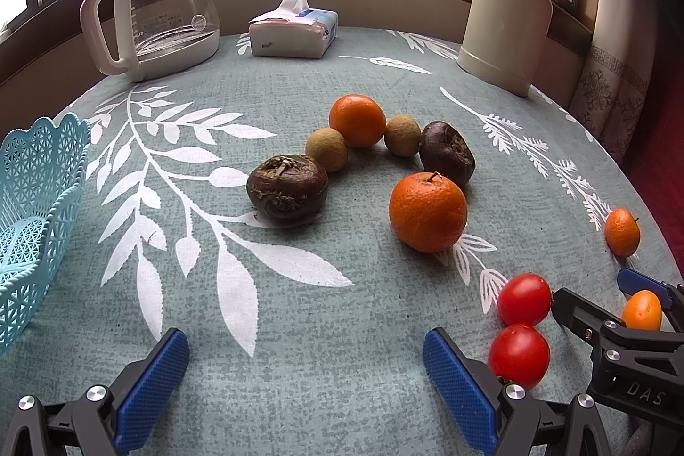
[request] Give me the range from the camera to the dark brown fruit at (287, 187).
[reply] Roughly 0.133 metres from the viewpoint.
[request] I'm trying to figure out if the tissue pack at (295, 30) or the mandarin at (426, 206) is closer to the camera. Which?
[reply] Going with the mandarin.
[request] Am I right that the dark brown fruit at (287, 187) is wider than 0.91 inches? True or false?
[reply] true
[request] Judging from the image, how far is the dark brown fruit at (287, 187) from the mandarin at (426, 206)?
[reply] Around 0.063 metres, point to point.
